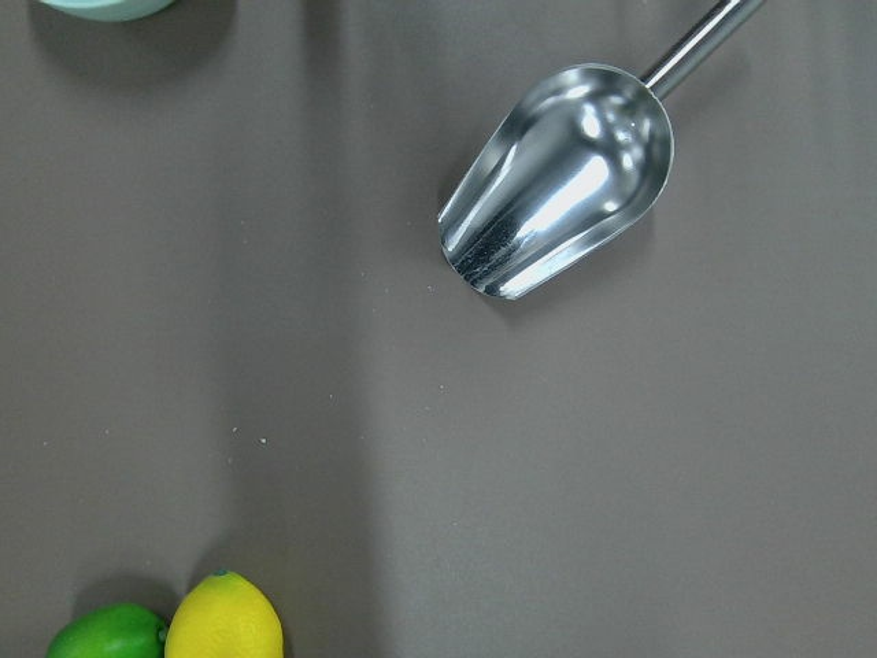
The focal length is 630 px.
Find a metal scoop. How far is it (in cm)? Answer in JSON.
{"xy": [573, 165], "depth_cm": 37.2}
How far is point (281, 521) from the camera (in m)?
0.40
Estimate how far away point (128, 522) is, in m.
0.40
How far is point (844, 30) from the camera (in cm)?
39.1
